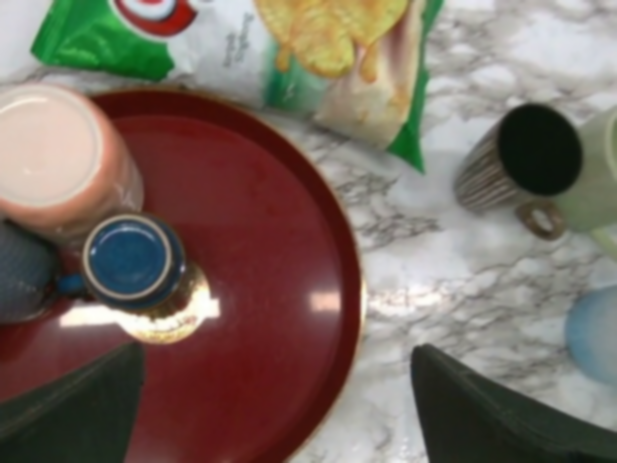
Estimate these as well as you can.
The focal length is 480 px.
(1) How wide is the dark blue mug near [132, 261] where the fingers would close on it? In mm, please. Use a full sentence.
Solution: Width-wise, the dark blue mug near [132, 261] comes in at 58 mm.
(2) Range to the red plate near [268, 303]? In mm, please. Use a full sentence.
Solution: The camera sees the red plate near [268, 303] at a depth of 368 mm.
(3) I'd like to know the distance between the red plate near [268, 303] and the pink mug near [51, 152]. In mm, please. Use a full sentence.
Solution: The segment joining the red plate near [268, 303] and the pink mug near [51, 152] has a length of 178 mm.
